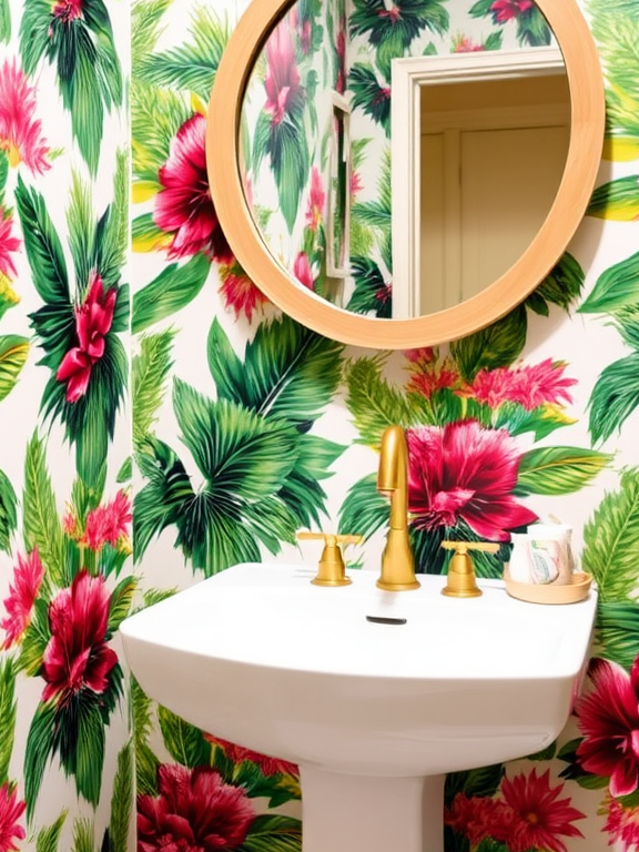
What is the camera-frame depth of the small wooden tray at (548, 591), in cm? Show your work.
Edges: (504, 585), (591, 586)
Physical size across the line of sight ≈ 12.5 cm
Size in pixels = √((591 - 504)² + (586 - 585)²) = 87 px
Focal length ≈ 1090 px
Distance = focal length × physical size / size in pixels = 1090 × 12.5 / 87 = 156.6 cm
